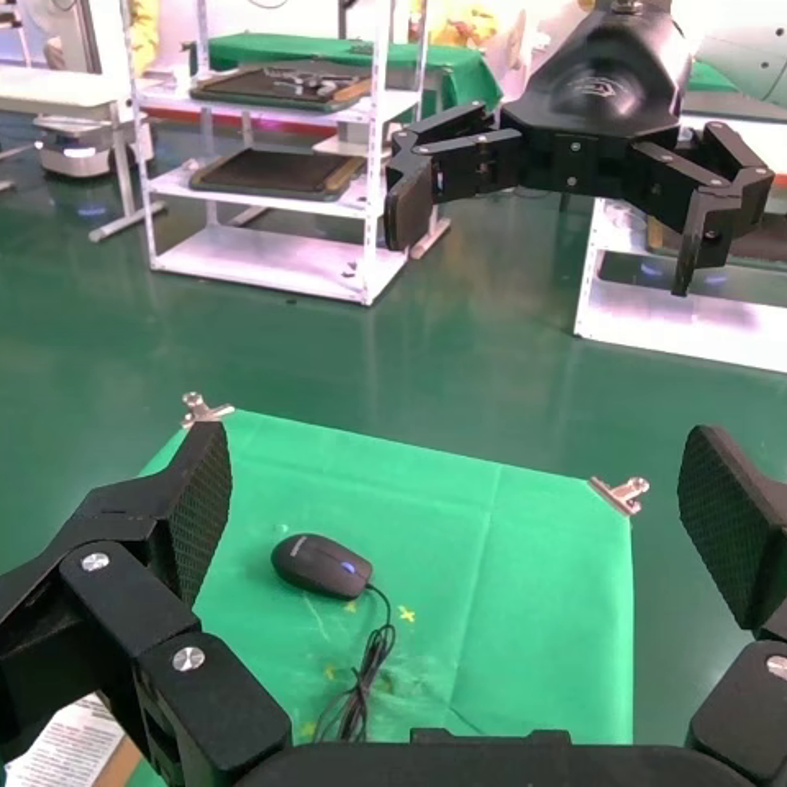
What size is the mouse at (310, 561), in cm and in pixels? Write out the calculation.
Real size ≈ 10.1 cm
Opposite edges: (275, 550), (370, 581)
Apparent size = √((370 - 275)² + (581 - 550)²) = 100 px
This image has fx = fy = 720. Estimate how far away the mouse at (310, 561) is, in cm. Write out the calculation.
Distance = focal length × real size / apparent size = 720 × 10.1 / 100 = 72.7 cm
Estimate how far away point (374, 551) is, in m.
0.776
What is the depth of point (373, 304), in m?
2.736
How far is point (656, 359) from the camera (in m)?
2.461
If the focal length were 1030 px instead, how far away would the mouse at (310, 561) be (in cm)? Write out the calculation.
Distance = focal length × real size / apparent size = 1030 × 10.1 / 100 = 104.0 cm
